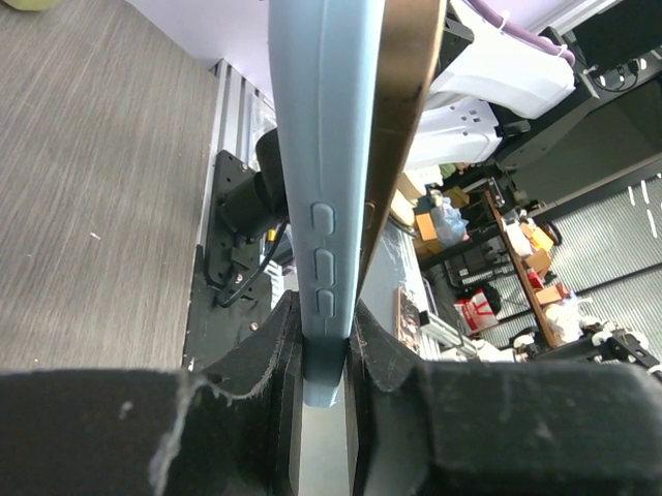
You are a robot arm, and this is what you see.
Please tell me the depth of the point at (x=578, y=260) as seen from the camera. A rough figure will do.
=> Roughly 384 centimeters.
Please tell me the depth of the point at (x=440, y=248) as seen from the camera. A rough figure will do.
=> Roughly 350 centimeters.
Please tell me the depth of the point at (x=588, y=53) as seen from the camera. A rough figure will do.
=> Roughly 80 centimeters.
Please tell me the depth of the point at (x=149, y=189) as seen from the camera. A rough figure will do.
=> Roughly 40 centimeters.
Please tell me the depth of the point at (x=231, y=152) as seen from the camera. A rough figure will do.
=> Roughly 55 centimeters.
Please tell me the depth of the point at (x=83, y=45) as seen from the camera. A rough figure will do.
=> Roughly 42 centimeters.
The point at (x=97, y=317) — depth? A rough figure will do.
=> Roughly 31 centimeters.
